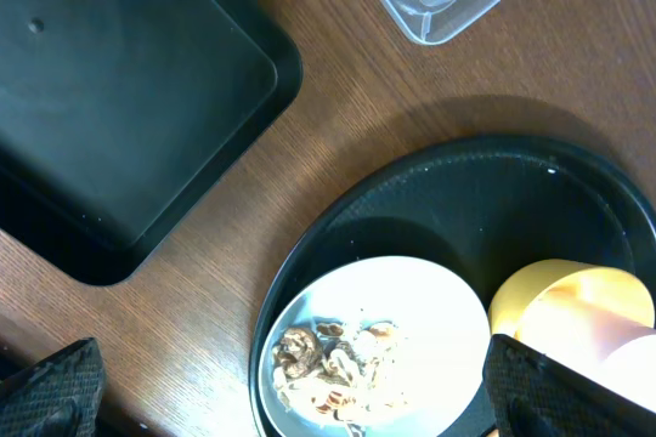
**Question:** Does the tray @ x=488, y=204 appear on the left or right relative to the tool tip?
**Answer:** Right.

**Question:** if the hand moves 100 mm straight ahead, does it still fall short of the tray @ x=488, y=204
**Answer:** Yes.

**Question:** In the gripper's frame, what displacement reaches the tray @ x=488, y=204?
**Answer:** Right: 148 mm, down: 51 mm, forward: 207 mm.

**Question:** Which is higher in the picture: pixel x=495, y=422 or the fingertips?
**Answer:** The fingertips.

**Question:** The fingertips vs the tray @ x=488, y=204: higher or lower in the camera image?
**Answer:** Lower.

